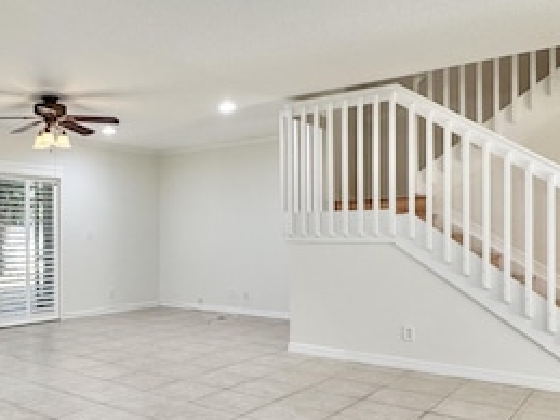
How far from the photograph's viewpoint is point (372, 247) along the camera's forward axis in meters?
5.41

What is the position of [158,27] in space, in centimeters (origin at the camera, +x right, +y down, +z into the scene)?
(-85, -122, 369)

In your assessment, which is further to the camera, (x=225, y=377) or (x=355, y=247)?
(x=355, y=247)

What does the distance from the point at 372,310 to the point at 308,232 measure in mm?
963

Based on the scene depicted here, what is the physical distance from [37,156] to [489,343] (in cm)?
561

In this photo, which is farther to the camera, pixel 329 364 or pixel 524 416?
pixel 329 364

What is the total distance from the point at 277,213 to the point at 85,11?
5.06 m

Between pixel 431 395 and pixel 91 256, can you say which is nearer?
pixel 431 395

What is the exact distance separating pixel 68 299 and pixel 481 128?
18.1 ft

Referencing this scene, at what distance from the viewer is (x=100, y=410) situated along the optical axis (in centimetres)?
353

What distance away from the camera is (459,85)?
6.39 m

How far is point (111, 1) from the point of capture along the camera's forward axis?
10.5 feet

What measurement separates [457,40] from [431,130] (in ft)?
3.35

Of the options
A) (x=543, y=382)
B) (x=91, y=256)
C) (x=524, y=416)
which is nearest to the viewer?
(x=524, y=416)

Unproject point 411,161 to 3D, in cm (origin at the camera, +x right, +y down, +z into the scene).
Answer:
(105, -40, 524)

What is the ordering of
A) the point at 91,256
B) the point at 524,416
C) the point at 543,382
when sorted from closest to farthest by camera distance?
the point at 524,416, the point at 543,382, the point at 91,256

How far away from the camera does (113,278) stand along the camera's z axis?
8.16 m

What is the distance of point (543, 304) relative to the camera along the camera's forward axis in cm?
481

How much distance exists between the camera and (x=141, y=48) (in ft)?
13.4

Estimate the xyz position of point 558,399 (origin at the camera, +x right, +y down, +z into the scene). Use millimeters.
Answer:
(1885, 1372, 4427)

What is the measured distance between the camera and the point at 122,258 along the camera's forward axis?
8310mm

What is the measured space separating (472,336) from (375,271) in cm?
94

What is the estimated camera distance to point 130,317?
7.74 m
